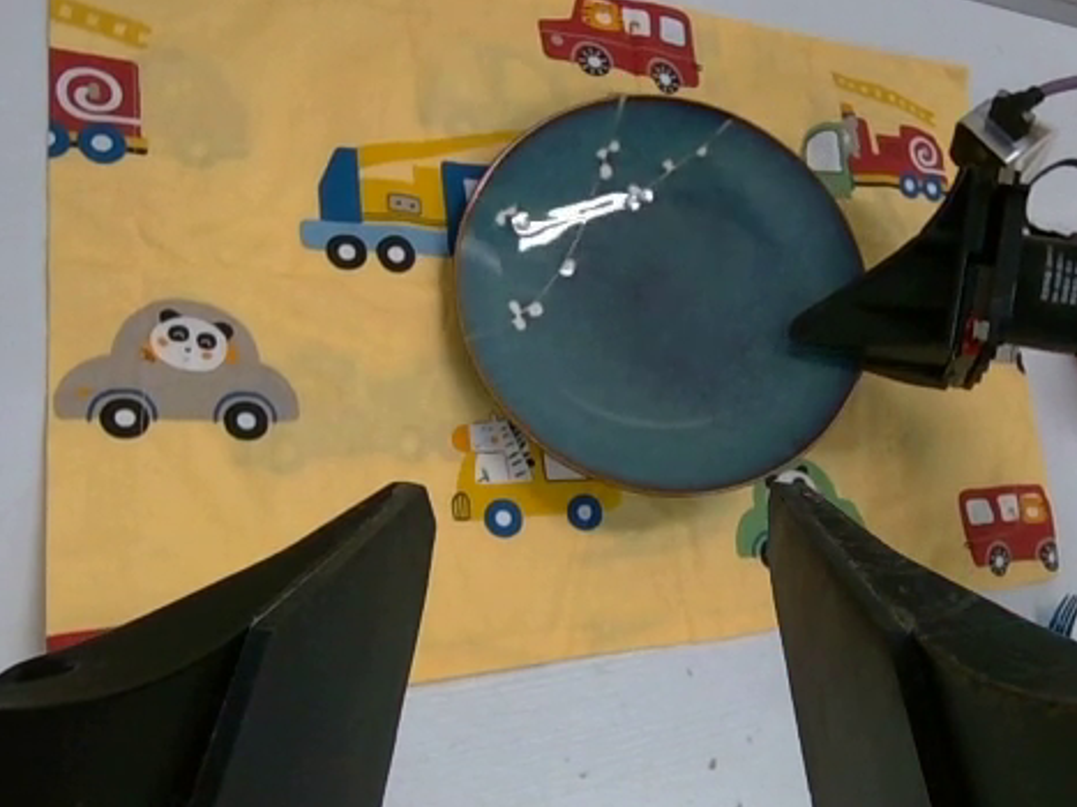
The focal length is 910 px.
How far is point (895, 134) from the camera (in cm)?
60.6
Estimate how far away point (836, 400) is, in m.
0.494
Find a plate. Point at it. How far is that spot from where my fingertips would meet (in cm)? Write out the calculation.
Where the fingertips would meet: pixel (593, 498), depth ≈ 14.9 cm
Plate: pixel (646, 243), depth ≈ 48.9 cm
Ahead = object depth − fingertip depth = 48.9 − 14.9 = 34.0 cm
Right of the fingertips ≈ 1.5 cm
Down from the fingertips ≈ -10.1 cm
Distance = √(ahead² + right² + down²) = √(34.0² + 1.5² + (-10.1)²) = 35.5 cm
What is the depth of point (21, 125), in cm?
37.2
